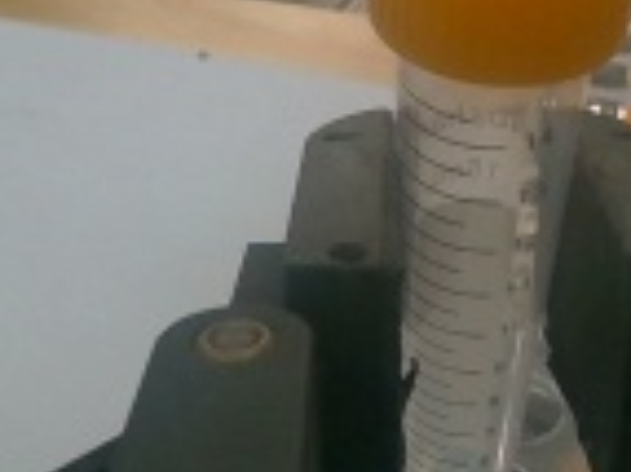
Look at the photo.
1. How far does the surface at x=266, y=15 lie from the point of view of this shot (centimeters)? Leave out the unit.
53.1
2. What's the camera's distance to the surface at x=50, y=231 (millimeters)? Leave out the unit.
360
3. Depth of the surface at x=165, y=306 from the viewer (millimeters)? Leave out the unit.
325
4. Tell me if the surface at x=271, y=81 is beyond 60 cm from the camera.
Nope
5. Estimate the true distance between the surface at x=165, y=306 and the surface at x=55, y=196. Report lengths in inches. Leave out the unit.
3.2
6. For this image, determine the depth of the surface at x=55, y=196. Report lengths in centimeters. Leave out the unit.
37.5
